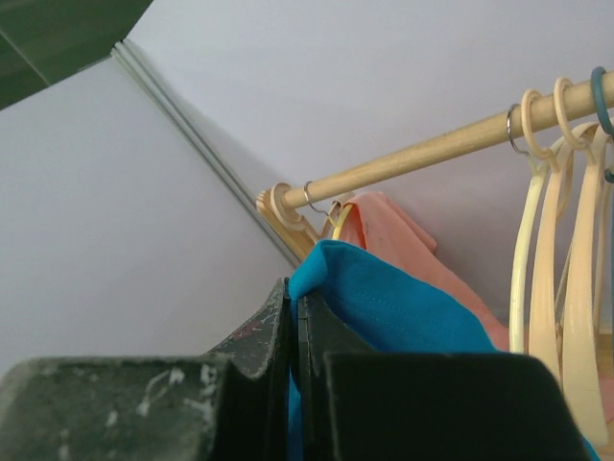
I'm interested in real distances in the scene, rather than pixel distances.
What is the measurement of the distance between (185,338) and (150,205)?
0.298 m

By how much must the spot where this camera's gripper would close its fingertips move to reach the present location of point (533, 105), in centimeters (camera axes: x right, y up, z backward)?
(20.5, 13.4, -18.0)

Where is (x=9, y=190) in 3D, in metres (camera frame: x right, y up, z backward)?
(-0.521, 0.075, -0.649)

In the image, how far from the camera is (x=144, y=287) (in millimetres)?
770

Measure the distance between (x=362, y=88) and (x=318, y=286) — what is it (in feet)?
1.924

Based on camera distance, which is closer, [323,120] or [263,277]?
[323,120]

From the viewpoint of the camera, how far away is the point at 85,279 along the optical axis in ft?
2.300

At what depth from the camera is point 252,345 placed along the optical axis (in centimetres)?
8.3

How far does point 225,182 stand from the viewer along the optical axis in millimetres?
942

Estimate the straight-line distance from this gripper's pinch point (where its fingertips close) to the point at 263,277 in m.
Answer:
0.839

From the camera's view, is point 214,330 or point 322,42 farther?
point 214,330

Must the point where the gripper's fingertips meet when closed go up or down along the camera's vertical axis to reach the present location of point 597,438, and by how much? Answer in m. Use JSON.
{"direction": "down", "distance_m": 0.130}

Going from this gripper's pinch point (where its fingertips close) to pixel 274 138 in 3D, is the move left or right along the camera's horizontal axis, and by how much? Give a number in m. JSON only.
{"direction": "left", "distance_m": 0.065}

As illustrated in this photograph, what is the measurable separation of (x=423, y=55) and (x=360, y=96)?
0.127 metres

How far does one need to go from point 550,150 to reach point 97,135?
788 mm

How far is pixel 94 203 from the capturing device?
737 millimetres

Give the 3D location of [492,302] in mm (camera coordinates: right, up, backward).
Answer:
(430, -159, -865)

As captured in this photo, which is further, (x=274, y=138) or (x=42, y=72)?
(x=42, y=72)

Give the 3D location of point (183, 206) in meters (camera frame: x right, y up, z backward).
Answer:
(-0.283, 0.061, -0.862)

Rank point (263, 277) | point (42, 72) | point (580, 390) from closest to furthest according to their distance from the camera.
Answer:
point (580, 390), point (263, 277), point (42, 72)

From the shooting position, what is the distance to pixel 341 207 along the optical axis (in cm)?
61.8

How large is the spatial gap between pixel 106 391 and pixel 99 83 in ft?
3.029

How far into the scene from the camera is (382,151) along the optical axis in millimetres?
708

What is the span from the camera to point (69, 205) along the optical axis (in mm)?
707

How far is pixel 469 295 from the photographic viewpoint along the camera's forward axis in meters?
0.750

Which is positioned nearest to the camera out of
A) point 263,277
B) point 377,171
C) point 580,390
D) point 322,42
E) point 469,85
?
point 580,390

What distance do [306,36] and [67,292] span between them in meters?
0.619
